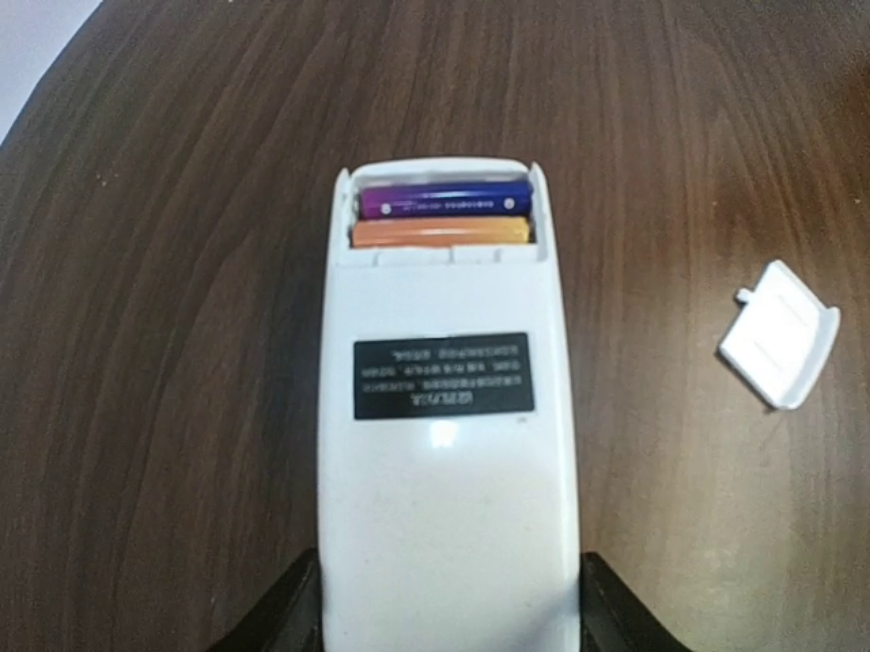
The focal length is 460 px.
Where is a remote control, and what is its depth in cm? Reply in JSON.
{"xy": [442, 516], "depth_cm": 8.3}
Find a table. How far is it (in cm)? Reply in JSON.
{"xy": [163, 272], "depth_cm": 15.1}
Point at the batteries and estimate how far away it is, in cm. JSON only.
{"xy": [442, 203], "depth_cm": 11.0}
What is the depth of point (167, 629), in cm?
11.6
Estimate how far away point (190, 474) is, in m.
0.131
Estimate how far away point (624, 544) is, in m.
0.121
